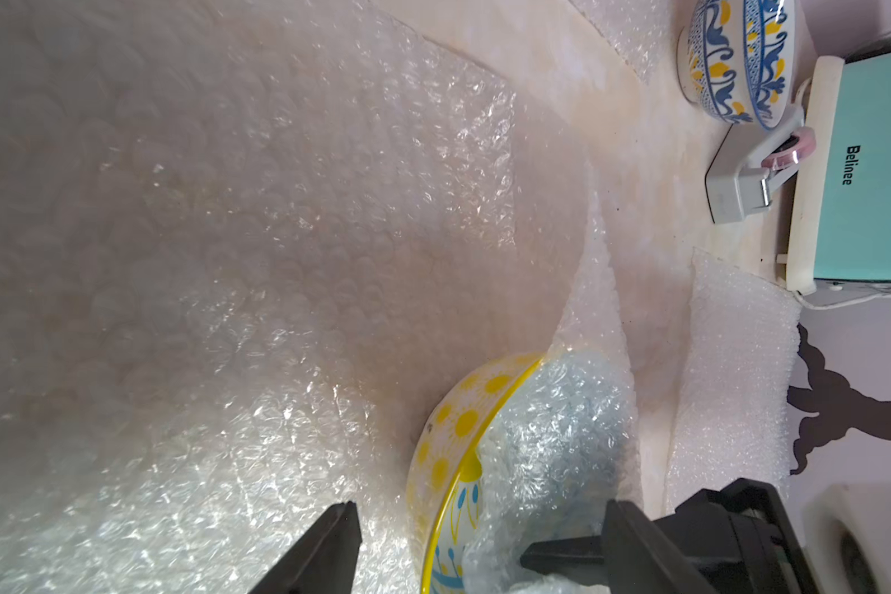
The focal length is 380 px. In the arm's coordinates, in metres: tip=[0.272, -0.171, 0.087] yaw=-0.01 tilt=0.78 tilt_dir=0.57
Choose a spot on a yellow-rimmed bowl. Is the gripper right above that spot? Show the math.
Yellow-rimmed bowl: pixel (459, 421)
Going straight down, the gripper lands at: (362, 441)
Error right in the picture ≈ 0.019 m
Error up in the picture ≈ 0.014 m
Picture right, in the arm's axes = (cos(yaw), sin(yaw)) = (cos(-0.01), sin(-0.01)) = (1.000, -0.010)
Picture up, in the arm's axes = (-sin(yaw), cos(yaw)) = (0.010, 1.000)
Move = error right × picture right + error up × picture up = 0.019 × (1.000, -0.010) + 0.014 × (0.010, 1.000) = (0.019, 0.014) m
Goal = tip + move = (0.272, -0.171) + (0.019, 0.014) = (0.291, -0.157) m
Distance to move = √(0.019² + 0.014²) = 0.024 m
Lined up (within 0.02 m)? 0.024 ≥ 0.02, so no
